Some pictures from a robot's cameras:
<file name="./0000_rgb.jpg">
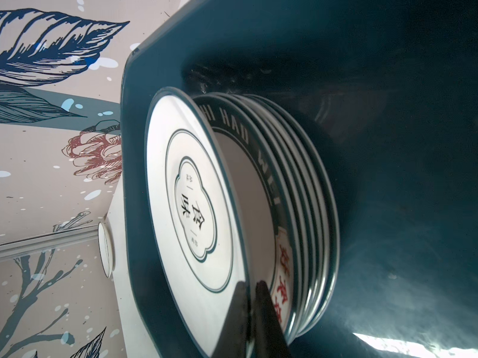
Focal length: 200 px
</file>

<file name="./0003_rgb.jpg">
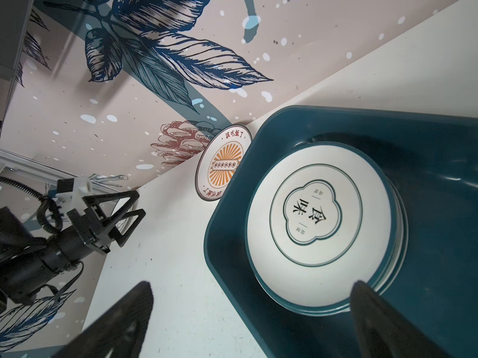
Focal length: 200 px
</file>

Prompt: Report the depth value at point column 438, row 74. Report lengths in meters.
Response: 0.235

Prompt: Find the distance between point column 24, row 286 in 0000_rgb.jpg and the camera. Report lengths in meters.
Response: 0.676

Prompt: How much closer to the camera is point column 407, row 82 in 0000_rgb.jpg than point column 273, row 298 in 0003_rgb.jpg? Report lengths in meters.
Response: 0.131

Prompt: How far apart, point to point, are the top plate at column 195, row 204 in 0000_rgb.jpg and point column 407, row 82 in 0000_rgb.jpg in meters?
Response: 0.142

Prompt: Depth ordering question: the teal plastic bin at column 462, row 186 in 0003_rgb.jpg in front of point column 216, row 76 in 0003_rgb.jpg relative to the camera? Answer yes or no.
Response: Yes

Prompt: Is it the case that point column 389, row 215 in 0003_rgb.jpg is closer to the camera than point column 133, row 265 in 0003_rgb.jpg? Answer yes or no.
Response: Yes

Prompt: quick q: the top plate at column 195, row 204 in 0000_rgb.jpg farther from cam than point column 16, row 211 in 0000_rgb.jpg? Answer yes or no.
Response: No

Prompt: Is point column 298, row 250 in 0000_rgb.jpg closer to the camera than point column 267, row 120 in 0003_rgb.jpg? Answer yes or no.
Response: Yes

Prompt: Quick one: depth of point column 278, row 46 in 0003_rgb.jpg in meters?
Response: 0.347

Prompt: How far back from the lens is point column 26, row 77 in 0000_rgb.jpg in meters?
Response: 0.297

